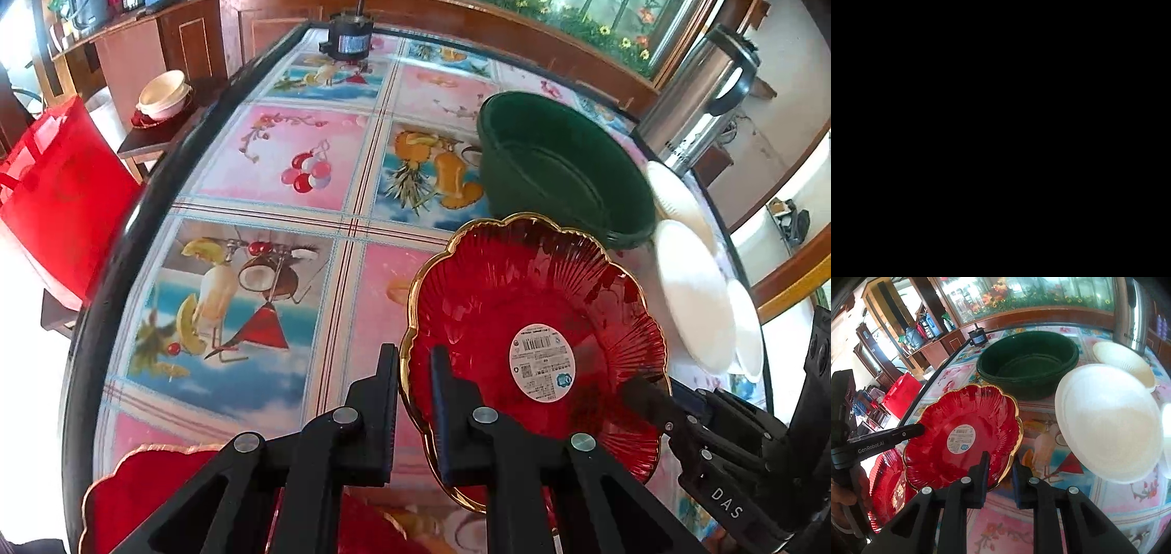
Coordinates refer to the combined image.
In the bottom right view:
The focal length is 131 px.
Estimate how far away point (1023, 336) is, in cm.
25.7
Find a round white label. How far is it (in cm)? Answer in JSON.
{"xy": [963, 432], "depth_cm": 16.8}
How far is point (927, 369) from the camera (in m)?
1.710
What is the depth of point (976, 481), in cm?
7.8
